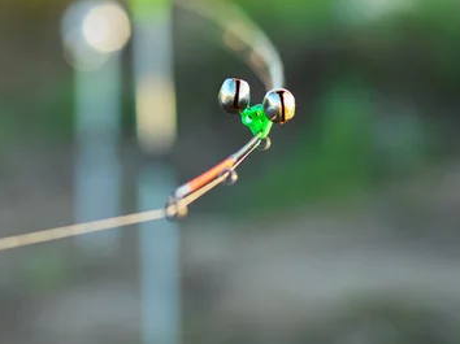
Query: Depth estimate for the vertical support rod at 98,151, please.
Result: 110.5 cm
